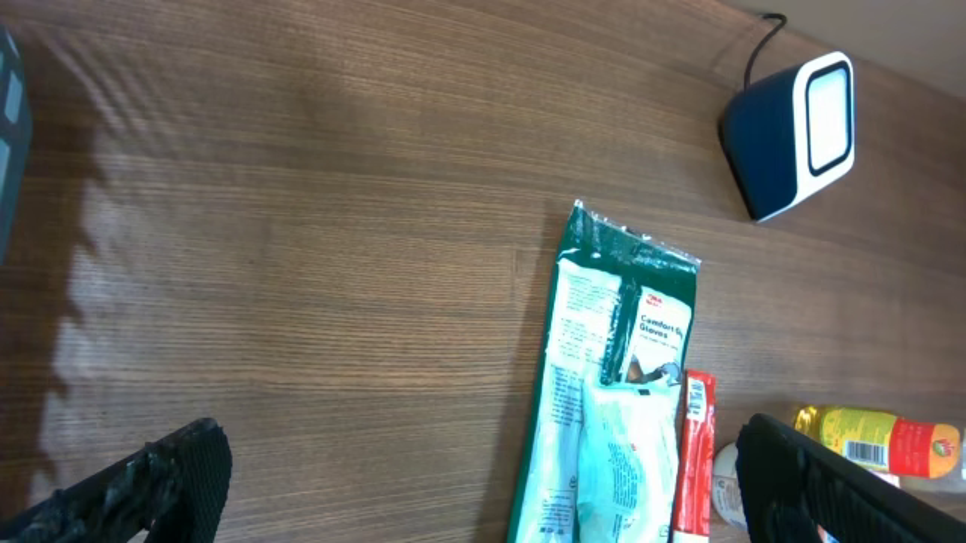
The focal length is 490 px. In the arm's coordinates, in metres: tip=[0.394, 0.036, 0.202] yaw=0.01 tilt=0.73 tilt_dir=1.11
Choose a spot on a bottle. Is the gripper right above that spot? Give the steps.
Bottle: pixel (891, 444)
Spot straight below the gripper: (345, 387)
Offset right in the image ≈ 0.401 m
Offset up in the image ≈ -0.045 m
Image right, in the arm's axes = (cos(yaw), sin(yaw)) = (cos(0.01), sin(0.01)) = (1.000, 0.010)
Image up, in the arm's axes = (-sin(yaw), cos(yaw)) = (-0.010, 1.000)
Move = offset right · image right + offset up · image up = 0.401 · (1.000, 0.010) + (-0.045) · (-0.010, 1.000) = (0.401, -0.041) m
Target = tip + move = (0.394, 0.036) + (0.401, -0.041) = (0.795, -0.005) m
Length of the move = √(0.401² + (-0.041)²) = 0.403 m
Lined up (within 0.02 m)? 0.403 ≥ 0.02, so no
